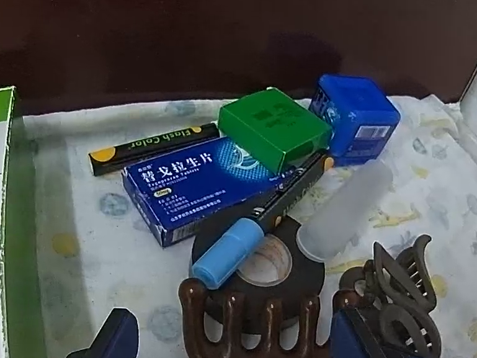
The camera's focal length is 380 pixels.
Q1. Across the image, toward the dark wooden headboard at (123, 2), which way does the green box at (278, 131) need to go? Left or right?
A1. Left

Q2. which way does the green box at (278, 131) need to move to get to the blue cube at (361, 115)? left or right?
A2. Right

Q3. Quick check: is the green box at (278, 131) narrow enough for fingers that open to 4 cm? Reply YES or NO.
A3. NO

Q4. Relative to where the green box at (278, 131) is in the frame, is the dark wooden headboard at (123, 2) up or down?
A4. Up

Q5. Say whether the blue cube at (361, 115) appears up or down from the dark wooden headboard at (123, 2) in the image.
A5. Down

